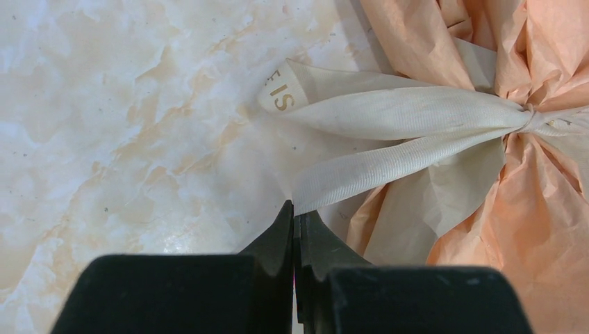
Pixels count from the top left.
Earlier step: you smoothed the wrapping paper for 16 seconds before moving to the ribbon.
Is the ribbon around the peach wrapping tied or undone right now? Still tied
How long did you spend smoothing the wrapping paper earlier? 16 seconds
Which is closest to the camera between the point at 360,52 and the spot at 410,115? spot at 410,115
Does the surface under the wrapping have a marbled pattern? Yes, it does
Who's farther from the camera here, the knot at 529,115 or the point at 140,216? point at 140,216
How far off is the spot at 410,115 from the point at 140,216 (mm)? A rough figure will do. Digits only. 158
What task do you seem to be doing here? Pulling on a ribbon end to untie or adjust a bow on a wrapped bundle.
